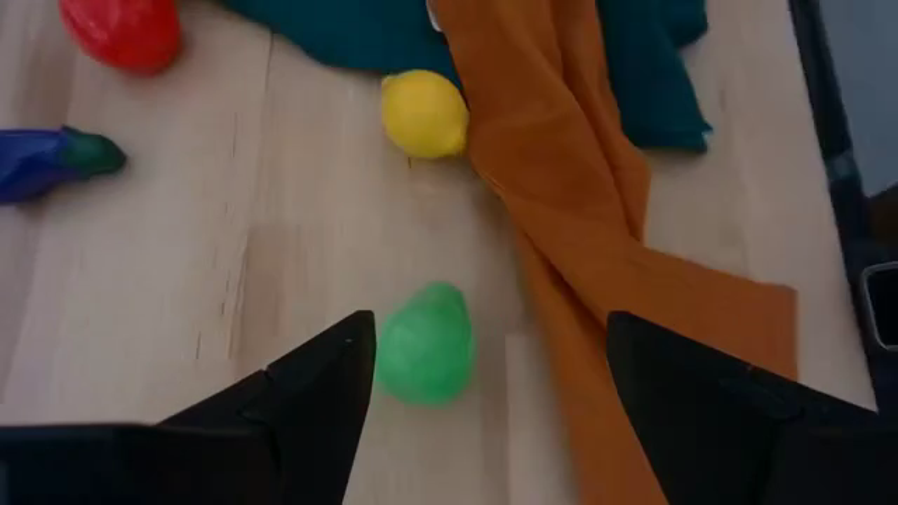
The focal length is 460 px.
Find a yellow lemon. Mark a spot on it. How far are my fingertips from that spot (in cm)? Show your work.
Where the fingertips would meet: at (494, 336), depth ≈ 11.0 cm
Yellow lemon: at (423, 103), depth ≈ 22.8 cm
Ahead = object depth − fingertip depth = 22.8 − 11.0 = 11.8 cm
Right of the fingertips ≈ -2.5 cm
Down from the fingertips ≈ -9.6 cm
Straight-line distance = √(ahead² + right² + down²) = √(11.8² + (-2.5)² + (-9.6)²) = 15.4 cm
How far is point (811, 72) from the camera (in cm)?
28.5
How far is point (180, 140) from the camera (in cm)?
26.2
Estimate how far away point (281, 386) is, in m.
0.068
